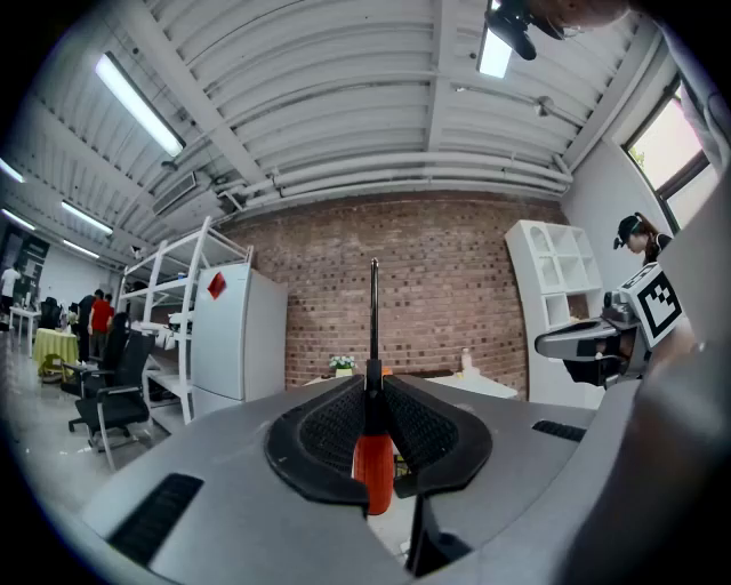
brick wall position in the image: (457,287)
